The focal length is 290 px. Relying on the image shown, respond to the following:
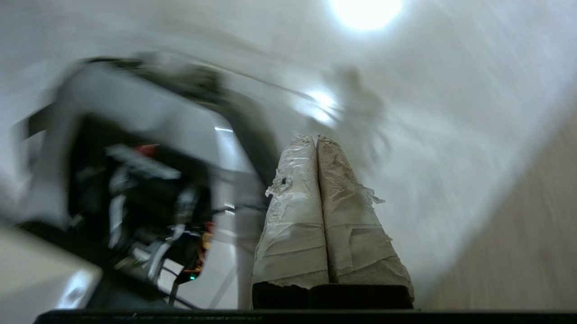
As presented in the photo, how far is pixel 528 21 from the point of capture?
1.021 ft

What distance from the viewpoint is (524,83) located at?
0.33 m

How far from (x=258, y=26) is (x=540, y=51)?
0.33 metres

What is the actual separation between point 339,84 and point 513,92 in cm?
20.1

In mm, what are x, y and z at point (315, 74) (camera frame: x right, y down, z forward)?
(33, -117, 386)

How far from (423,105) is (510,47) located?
105mm

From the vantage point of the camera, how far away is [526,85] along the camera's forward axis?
0.33 meters

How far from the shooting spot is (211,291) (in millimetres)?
662

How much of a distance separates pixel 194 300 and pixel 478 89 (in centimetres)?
69.6

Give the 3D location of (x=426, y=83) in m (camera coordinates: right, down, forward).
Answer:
(0.166, -0.098, 0.358)

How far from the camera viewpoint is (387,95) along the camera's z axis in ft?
1.23

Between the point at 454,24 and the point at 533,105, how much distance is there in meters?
0.13

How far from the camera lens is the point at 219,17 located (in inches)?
15.34

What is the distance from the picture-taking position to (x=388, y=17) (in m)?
0.34

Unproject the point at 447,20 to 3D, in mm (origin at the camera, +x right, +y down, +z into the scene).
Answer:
(176, -162, 328)

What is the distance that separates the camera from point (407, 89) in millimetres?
366

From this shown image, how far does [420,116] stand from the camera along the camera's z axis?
0.37 m

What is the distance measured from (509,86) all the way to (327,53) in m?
0.21
